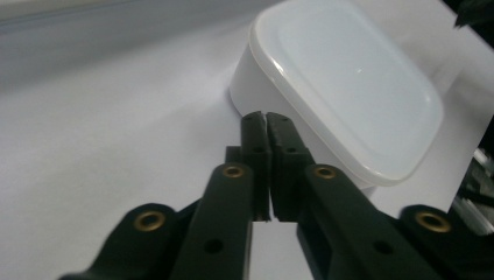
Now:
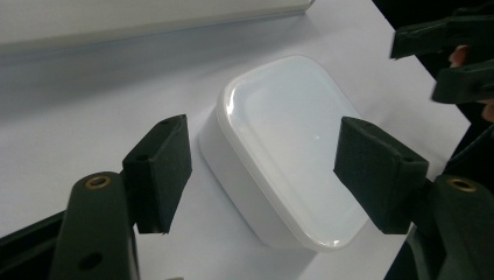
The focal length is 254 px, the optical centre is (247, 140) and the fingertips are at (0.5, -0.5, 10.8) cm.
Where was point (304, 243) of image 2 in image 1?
[365, 178]
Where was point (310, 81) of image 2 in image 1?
[342, 16]
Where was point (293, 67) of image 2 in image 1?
[322, 2]
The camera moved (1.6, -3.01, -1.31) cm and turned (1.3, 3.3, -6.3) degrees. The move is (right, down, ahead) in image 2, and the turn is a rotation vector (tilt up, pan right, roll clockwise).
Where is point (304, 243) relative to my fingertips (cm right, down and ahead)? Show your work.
Same point in image 1: (365, 178)
Lens distortion: small
Corrected for the turn = (365, 178) rotated by (-1.3, -3.3, 6.3) degrees = (343, 195)
Shift in y = 195 − 243 = -48 px
Pixels from centre = 195 − 140 = 55 px
Depth = (focal length × move down − pixels from centre × move ahead) / shift = (254 × (-3.01) − 55 × (-1.31)) / (-48) = (-764.54 − (-72.05)) / (-48) = -692.49 / (-48) = 14.4 cm
Right of the camera = (x − centre x) × depth / focal length = (304 − 247) × 14.4 / 254 = 3.2 cm
Down from the camera = (y − centre y) × depth / focal length = (243 − 140) × 14.4 / 254 = 5.8 cm
Offset = (right, down, depth) − fingertips = (3.2, 5.8, 14.4) − (0.5, -0.5, 10.8) = (2.7, 6.3, 3.6) cm
Would the fingertips close on that exact spot? no
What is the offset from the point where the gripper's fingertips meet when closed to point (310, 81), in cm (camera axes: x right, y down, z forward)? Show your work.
Same point in image 1: (342, 16)
Lens distortion: small
Corrected for the turn = (342, 16) rotated by (-1.3, -3.3, 6.3) degrees = (337, 36)
Shift in y = 36 − 81 = -45 px
Pixels from centre = 36 − 140 = -104 px
Depth = (focal length × move down − pixels from centre × move ahead) / shift = (254 × (-3.01) − (-104) × (-1.31)) / (-45) = (-764.54 − 136.24) / (-45) = -900.78 / (-45) = 20.0 cm
Right of the camera = (x − centre x) × depth / focal length = (310 − 247) × 20.0 / 254 = 5.0 cm
Down from the camera = (y − centre y) × depth / focal length = (81 − 140) × 20.0 / 254 = -4.6 cm
Offset = (right, down, depth) − fingertips = (5.0, -4.6, 20.0) − (0.5, -0.5, 10.8) = (4.5, -4.1, 9.2) cm
Would the fingertips close on that exact spot? no
